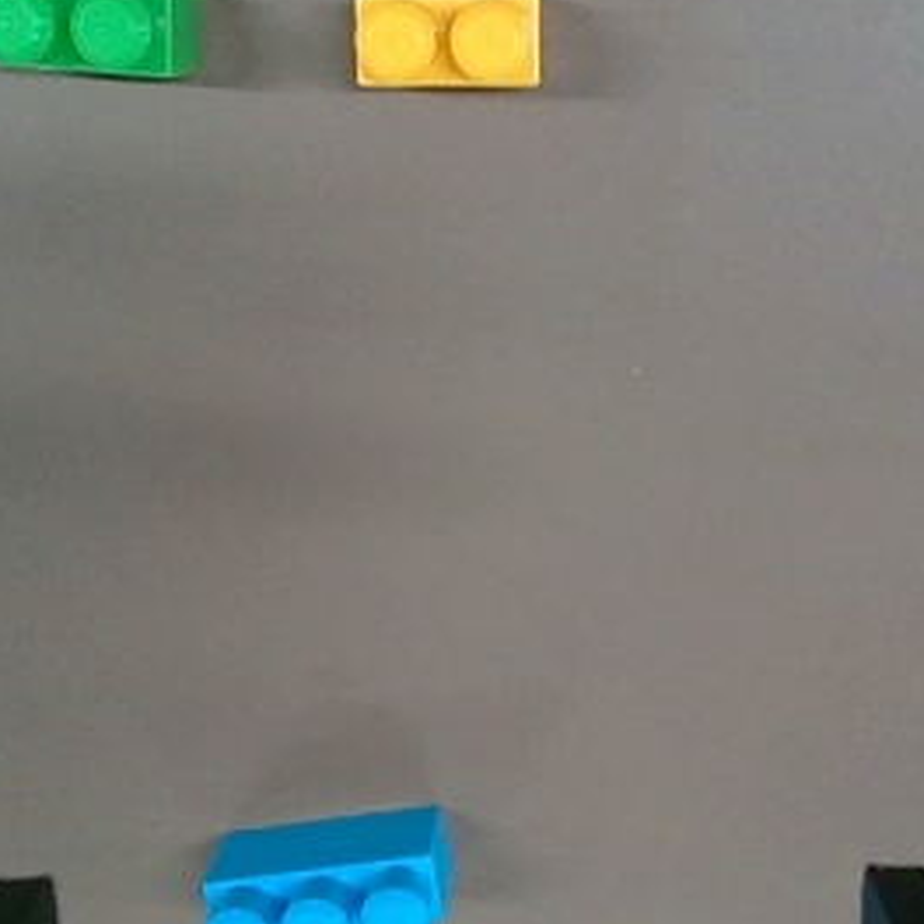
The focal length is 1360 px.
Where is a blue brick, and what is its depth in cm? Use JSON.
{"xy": [323, 887], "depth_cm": 54.1}
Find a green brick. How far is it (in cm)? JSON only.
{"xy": [85, 26], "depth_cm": 44.1}
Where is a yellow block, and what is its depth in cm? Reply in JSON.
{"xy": [446, 40], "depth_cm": 45.9}
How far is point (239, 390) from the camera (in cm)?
52.9
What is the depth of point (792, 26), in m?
0.49
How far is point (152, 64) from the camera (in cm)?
46.2
